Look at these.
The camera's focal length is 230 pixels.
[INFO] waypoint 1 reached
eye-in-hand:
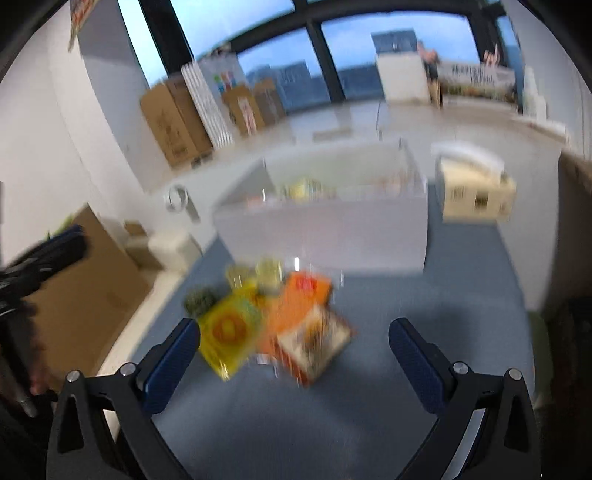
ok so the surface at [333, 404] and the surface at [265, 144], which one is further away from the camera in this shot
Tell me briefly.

It's the surface at [265, 144].

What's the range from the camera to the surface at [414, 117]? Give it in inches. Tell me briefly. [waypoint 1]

It's roughly 15.2 inches from the lens.

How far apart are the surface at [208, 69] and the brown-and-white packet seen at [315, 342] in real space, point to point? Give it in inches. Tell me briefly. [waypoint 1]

About 38.0 inches apart.

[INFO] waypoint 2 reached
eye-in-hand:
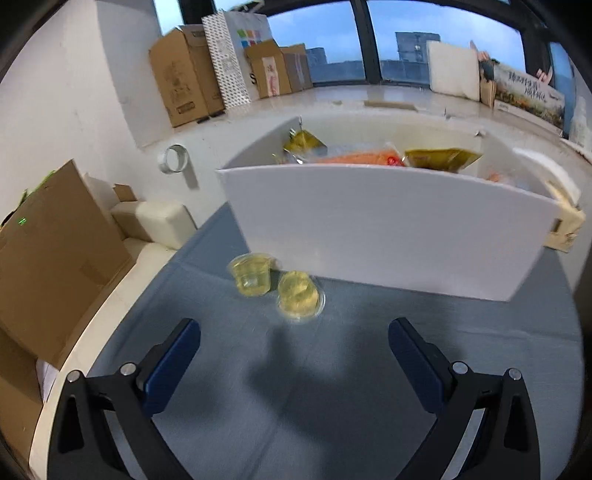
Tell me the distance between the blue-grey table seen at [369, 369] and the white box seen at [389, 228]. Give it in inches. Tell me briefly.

roughly 4.2 inches

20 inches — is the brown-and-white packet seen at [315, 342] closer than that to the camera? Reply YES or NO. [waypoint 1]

YES.

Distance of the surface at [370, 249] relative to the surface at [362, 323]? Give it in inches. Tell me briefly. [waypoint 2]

Roughly 2.4 inches.

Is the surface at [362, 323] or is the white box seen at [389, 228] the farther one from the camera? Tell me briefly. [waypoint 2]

My answer is the surface at [362, 323].

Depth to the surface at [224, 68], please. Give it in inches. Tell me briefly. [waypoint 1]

About 26.9 inches.

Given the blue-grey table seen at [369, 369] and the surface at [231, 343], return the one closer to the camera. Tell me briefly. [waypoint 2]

It looks like the blue-grey table seen at [369, 369] is nearer.

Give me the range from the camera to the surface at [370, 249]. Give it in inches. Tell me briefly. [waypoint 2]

Approximately 6.8 inches.

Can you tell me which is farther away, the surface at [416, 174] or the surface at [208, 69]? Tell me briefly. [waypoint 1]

Probably the surface at [208, 69].

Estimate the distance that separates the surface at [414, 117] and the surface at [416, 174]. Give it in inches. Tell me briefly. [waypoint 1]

The distance is about 11.6 inches.

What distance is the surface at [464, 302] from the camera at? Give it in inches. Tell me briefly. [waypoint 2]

Close to 6.4 inches.

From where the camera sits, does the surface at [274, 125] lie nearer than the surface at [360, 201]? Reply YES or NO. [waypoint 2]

NO.

